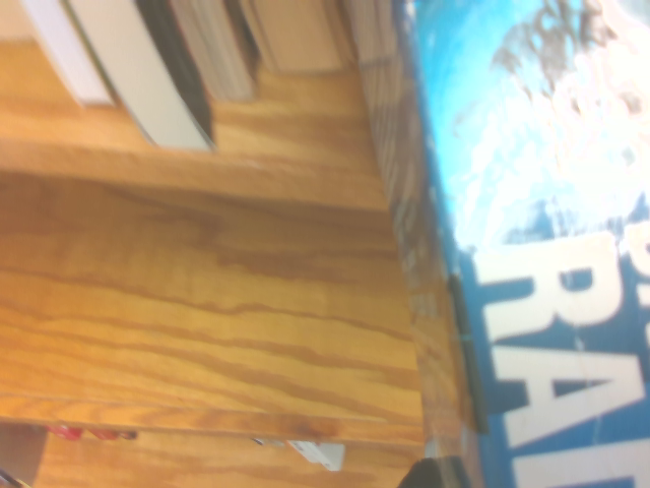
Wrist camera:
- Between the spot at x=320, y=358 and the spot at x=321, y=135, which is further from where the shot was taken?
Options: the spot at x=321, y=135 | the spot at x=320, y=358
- the spot at x=320, y=358
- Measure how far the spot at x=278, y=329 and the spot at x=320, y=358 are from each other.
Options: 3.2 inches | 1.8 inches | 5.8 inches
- 1.8 inches
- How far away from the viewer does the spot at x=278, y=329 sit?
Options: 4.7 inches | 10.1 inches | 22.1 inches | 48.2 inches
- 22.1 inches
